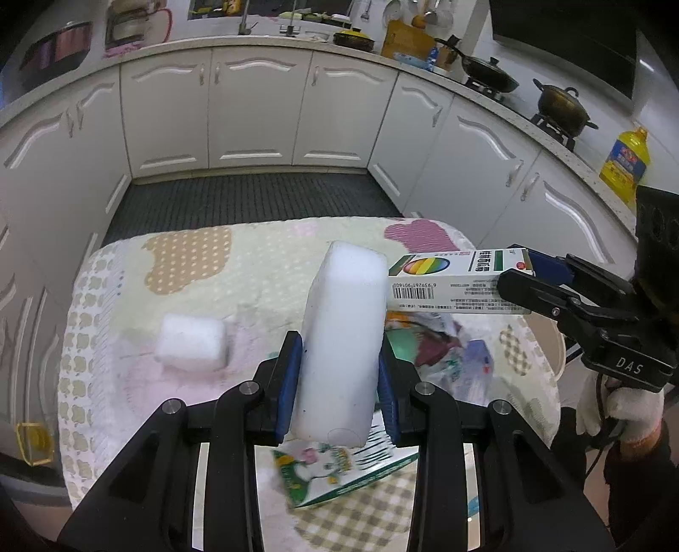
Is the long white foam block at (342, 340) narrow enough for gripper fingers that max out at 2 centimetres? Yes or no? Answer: No.
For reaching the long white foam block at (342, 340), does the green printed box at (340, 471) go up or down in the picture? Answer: up
